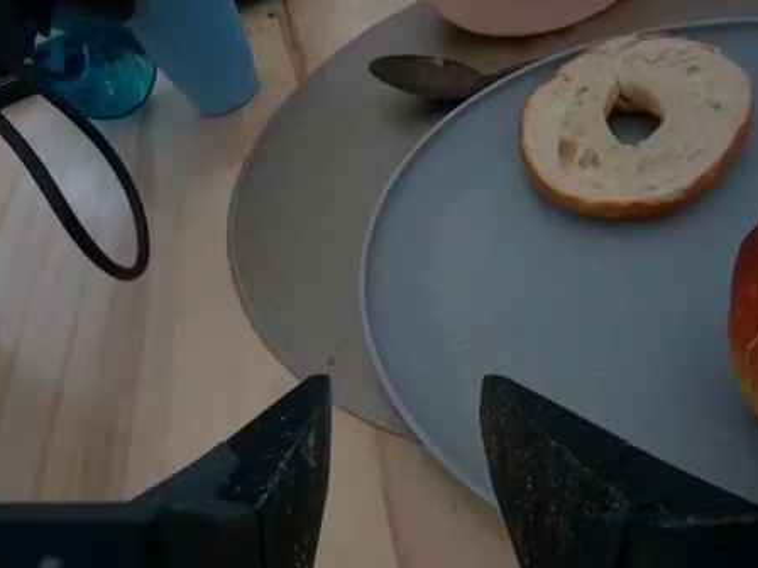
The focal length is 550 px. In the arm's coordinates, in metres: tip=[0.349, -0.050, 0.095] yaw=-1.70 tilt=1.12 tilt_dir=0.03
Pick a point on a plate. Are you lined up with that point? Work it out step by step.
Plate: pixel (532, 305)
Spot straight below the gripper: (492, 560)
Error right in the image ≈ 0.033 m
Error up in the image ≈ 0.092 m
Image right, in the arm's axes = (cos(yaw), sin(yaw)) = (cos(-1.70), sin(-1.70)) = (-0.129, -0.992)
Image up, in the arm's axes = (-sin(yaw), cos(yaw)) = (0.992, -0.129)
Move = error right × image right + error up × image up = 0.033 × (-0.129, -0.992) + 0.092 × (0.992, -0.129) = (0.087, -0.045) m
New position = tip + move = (0.349, -0.050) + (0.087, -0.045) = (0.436, -0.095) m
Distance to move = √(0.087² + (-0.045)²) = 0.098 m
Lined up (within 0.02 m)? 0.098 ≥ 0.02, so no
